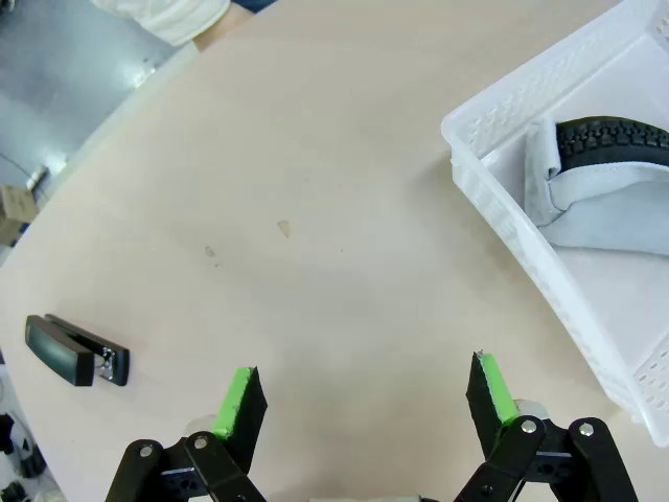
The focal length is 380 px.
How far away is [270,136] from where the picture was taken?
0.268 metres

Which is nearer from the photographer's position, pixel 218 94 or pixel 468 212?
pixel 468 212

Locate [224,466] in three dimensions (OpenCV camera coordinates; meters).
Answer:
(-0.030, 0.049, 0.083)

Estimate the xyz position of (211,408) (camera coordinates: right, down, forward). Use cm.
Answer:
(-9.6, 10.1, 25.4)

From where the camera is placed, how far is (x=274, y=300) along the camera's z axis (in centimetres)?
25.4

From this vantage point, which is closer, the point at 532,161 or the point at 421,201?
the point at 532,161

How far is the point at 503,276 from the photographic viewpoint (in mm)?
230

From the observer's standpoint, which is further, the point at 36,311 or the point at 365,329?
the point at 36,311

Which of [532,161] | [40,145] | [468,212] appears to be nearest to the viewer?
[532,161]

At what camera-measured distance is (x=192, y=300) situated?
0.265 m

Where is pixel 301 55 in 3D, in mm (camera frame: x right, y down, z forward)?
(-33, -174, 271)

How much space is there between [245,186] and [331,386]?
0.155m

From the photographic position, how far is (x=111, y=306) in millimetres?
278

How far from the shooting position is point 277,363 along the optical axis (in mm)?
249

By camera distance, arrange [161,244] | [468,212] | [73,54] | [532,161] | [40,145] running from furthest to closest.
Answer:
[40,145] > [73,54] > [161,244] > [468,212] > [532,161]

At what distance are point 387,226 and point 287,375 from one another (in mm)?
121

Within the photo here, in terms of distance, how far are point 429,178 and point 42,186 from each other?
1.870 metres

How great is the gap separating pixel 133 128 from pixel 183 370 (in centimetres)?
22.1

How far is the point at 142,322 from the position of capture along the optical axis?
0.271 metres

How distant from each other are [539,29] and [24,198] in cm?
195.1

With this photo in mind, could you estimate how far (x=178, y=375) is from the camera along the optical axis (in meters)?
0.261

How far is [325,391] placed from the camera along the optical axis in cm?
24.2

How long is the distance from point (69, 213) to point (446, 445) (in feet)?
1.255
